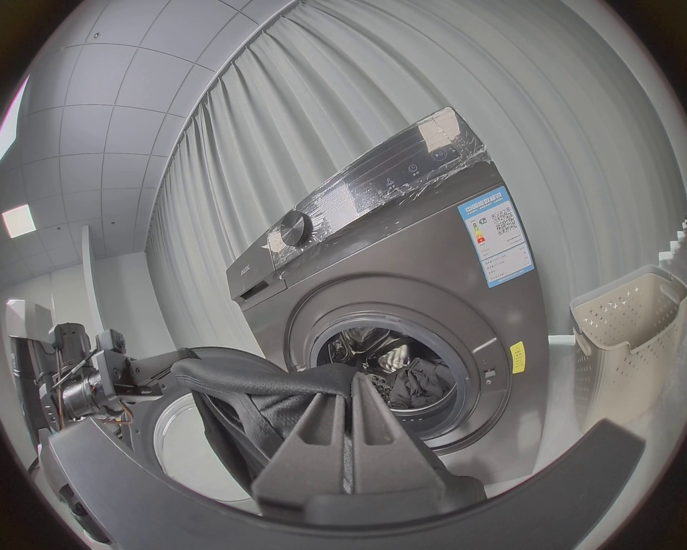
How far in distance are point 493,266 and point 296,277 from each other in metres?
0.307

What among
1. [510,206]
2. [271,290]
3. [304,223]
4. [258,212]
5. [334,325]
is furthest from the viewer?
[258,212]

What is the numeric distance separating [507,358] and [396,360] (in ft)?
1.481

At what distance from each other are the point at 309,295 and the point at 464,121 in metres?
0.358

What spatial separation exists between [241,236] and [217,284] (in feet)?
1.719

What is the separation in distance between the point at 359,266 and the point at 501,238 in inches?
7.69

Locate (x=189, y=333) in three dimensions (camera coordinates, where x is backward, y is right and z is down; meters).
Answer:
(-1.936, -2.028, 0.773)

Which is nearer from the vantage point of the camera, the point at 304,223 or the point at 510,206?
the point at 510,206

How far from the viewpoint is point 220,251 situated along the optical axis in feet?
4.082

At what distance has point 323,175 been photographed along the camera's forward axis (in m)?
0.832

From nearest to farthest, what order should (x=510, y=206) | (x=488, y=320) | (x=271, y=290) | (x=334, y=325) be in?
(x=510, y=206) → (x=488, y=320) → (x=334, y=325) → (x=271, y=290)

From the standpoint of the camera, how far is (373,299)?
28.8 cm

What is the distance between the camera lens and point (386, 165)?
0.223 m

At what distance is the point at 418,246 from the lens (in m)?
0.232

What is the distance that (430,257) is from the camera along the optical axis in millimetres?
228

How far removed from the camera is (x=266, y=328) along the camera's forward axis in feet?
1.384

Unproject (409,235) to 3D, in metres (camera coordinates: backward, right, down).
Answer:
(-0.233, 0.086, -0.052)

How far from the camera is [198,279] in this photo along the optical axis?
1.516 metres

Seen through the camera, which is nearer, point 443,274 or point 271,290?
point 443,274

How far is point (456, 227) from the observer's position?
0.205 meters

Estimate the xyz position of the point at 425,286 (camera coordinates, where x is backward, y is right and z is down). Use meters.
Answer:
(-0.243, 0.112, 0.016)

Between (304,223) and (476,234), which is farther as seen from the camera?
(304,223)

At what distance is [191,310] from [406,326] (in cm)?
238.8
